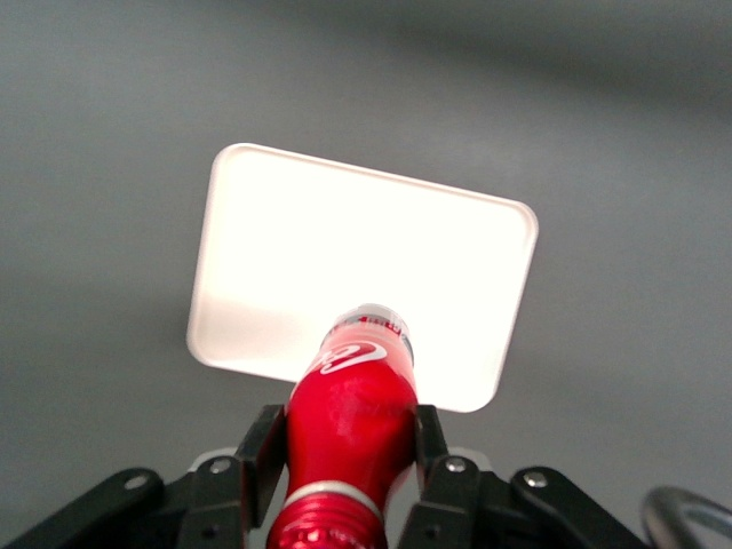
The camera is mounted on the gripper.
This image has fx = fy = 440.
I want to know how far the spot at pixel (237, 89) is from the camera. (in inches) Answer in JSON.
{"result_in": 19.4}

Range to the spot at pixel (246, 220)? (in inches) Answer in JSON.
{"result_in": 20.4}

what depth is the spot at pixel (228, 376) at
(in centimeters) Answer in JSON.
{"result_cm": 54.7}

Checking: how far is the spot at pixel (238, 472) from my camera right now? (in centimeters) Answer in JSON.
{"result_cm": 10.8}

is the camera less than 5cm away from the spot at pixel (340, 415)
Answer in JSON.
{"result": false}

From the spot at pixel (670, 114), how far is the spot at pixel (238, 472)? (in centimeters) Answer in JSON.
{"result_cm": 61.8}

